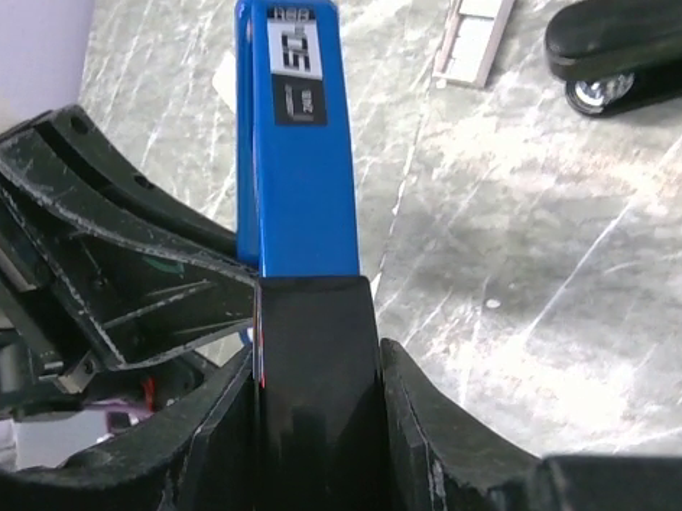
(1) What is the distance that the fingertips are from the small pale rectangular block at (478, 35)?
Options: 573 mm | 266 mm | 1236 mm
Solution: 266 mm
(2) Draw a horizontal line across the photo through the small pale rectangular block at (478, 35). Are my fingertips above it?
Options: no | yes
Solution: no
